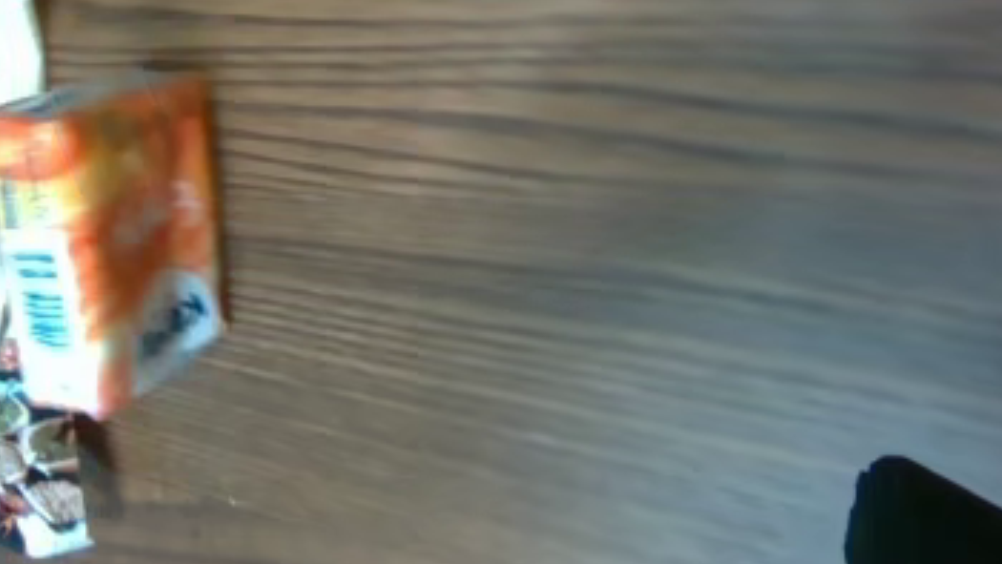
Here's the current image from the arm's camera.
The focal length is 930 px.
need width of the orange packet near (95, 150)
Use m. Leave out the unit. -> 0.053
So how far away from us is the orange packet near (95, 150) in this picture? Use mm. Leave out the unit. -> 204
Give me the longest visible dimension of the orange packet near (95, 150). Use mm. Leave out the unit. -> 75
